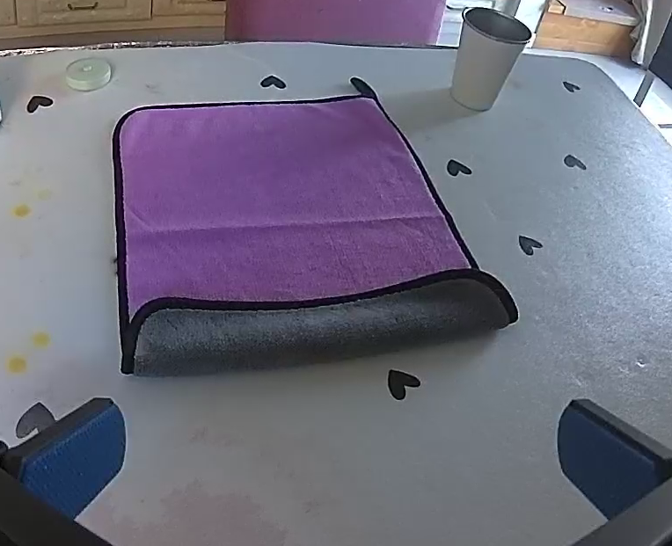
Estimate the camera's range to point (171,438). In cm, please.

I'd estimate 40.1 centimeters.

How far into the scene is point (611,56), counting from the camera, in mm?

The depth is 2791 millimeters.

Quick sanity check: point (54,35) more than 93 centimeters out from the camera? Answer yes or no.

yes

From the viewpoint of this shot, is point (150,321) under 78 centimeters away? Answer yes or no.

yes

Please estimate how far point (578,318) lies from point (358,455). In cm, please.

I get 24.2 centimeters.

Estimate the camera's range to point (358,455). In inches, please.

Looks like 16.5 inches.

